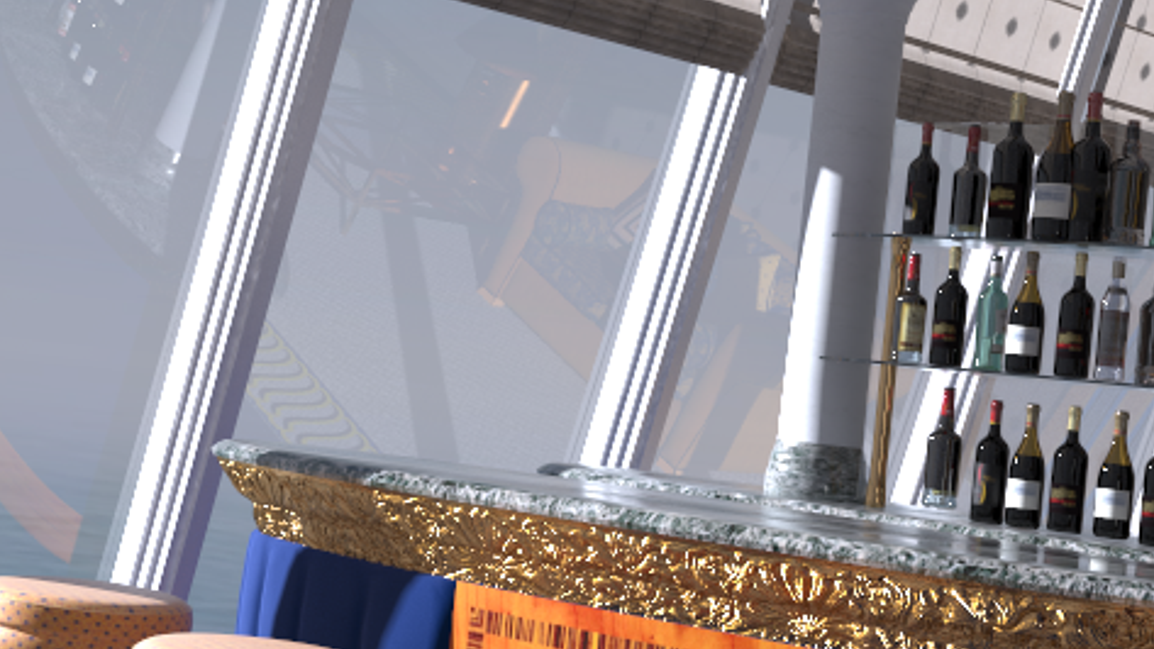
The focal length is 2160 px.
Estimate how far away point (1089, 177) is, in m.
4.18
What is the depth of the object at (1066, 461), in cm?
416.9
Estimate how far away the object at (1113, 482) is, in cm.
412.2
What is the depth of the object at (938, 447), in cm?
434.3
